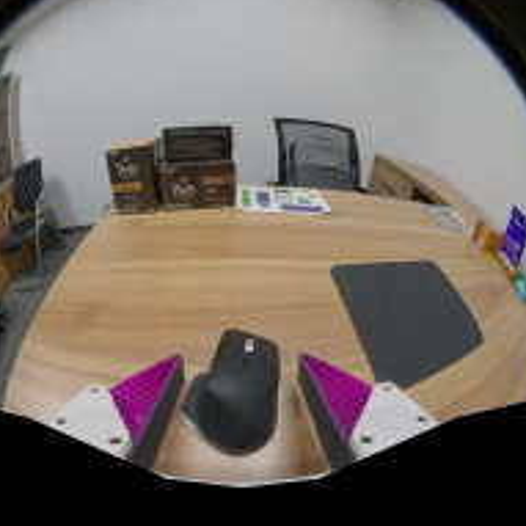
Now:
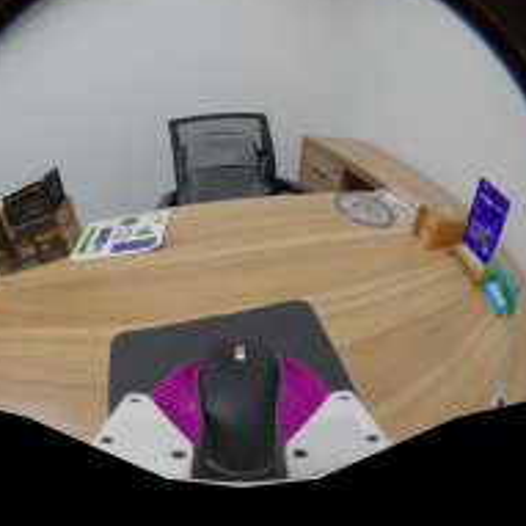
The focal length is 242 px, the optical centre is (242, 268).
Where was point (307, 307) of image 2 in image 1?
[436, 265]
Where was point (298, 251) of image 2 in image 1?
[419, 235]
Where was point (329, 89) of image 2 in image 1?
[393, 113]
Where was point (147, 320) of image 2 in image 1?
[350, 259]
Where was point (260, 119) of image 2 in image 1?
[349, 134]
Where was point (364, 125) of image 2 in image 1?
[422, 151]
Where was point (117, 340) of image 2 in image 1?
[333, 270]
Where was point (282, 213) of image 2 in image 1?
[397, 209]
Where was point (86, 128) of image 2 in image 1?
[169, 109]
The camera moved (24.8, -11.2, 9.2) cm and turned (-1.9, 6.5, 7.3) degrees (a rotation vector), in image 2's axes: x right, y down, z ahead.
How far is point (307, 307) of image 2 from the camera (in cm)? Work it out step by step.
Match in image 1: (436, 265)
Lens distortion: too large to triangulate
Depth ≈ 29.9 cm
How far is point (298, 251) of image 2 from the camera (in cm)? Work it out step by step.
Match in image 1: (419, 235)
Lens distortion: too large to triangulate
Depth ≈ 38.7 cm
